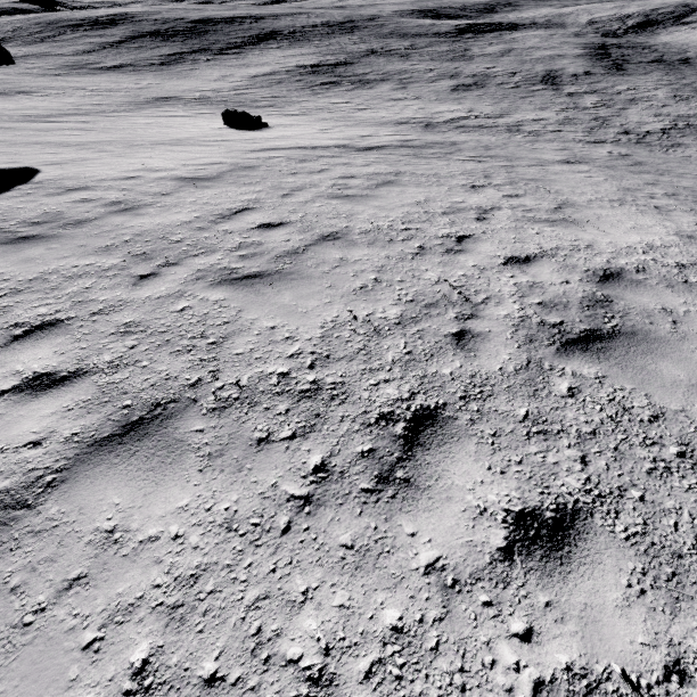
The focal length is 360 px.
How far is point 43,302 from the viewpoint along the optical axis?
173 inches

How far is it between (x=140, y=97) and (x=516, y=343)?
36.7 meters

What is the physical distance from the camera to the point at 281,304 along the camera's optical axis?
14.2ft

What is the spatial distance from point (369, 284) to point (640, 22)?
7484 cm

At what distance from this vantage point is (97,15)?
64.9 m

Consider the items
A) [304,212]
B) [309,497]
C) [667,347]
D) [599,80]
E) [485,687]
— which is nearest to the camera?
[485,687]

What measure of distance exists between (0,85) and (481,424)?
4871 cm

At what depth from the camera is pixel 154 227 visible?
6293mm

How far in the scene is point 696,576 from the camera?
2102mm

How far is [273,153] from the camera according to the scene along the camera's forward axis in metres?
12.2

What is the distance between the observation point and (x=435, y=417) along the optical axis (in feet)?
9.87

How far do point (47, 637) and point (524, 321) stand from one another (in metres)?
4.50

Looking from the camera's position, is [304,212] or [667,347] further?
[304,212]

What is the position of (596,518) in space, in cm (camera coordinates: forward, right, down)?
(236, 161, 110)

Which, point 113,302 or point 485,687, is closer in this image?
point 485,687

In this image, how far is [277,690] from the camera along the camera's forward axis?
1694mm

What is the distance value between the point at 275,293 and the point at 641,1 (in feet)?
312

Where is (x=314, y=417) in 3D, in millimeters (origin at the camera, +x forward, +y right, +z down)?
(2991, -272, 562)

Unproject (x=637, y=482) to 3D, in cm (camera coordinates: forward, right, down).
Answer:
(257, 205, 95)

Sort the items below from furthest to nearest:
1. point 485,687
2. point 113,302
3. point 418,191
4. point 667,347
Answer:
1. point 418,191
2. point 113,302
3. point 667,347
4. point 485,687

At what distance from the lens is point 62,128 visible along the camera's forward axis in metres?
15.6

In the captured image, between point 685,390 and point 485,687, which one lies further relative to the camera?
point 685,390

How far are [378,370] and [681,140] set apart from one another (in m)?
25.3
